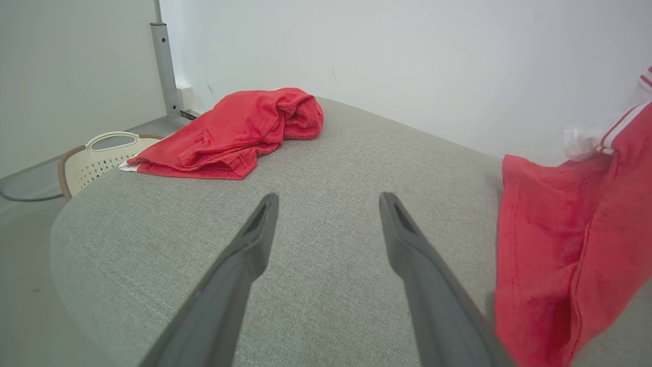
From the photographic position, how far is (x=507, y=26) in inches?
19.80

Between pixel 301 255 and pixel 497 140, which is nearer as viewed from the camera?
pixel 301 255

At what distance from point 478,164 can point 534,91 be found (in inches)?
12.03

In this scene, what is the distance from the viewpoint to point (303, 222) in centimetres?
24.8

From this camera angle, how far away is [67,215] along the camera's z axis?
25.0cm

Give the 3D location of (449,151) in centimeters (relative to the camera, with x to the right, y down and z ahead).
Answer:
(20.3, -5.4, 41.2)

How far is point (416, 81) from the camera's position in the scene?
0.62 m

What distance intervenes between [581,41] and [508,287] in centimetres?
55.7

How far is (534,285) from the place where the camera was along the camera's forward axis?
0.679 ft

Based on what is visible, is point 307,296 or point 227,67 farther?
point 227,67

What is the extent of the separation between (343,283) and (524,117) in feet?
1.98

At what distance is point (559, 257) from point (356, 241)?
0.658 ft

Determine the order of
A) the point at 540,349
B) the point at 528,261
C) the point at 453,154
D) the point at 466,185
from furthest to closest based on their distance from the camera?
1. the point at 453,154
2. the point at 466,185
3. the point at 528,261
4. the point at 540,349

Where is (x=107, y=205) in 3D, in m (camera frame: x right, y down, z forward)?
(-0.229, 0.022, 0.253)

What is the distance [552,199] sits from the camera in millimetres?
271

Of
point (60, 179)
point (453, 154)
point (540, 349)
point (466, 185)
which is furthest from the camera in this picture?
point (60, 179)

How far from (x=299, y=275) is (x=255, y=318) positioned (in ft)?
0.15

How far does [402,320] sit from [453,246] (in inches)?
3.79

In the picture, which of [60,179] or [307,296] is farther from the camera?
[60,179]

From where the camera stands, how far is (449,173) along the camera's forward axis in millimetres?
346

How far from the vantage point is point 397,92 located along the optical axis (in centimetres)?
64.9

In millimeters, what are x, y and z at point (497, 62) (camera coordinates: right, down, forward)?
(372, -263, 535)

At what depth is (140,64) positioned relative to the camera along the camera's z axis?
2.517 feet
